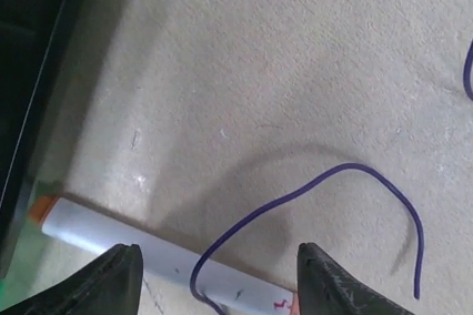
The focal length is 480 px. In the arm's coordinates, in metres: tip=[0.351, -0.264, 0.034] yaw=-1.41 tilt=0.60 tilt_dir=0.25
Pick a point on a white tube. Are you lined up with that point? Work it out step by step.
White tube: at (70, 222)
Where the gripper would land if it went straight down: (222, 235)
Offset right in the image: about -0.049 m
Offset up in the image: about 0.007 m
Image right, in the arm's axes = (cos(yaw), sin(yaw)) = (cos(-1.41), sin(-1.41)) = (0.160, -0.987)
Image up, in the arm's axes = (-sin(yaw), cos(yaw)) = (0.987, 0.160)
Move = offset right * image right + offset up * image up = -0.049 * (0.160, -0.987) + 0.007 * (0.987, 0.160) = (-0.001, 0.049) m
Goal = tip + move = (0.351, -0.264) + (-0.001, 0.049) = (0.350, -0.215) m
Length of the move = sqrt((-0.001)^2 + 0.049^2) = 0.049 m
Lined up (within 0.02 m)? 0.049 >= 0.02, so no
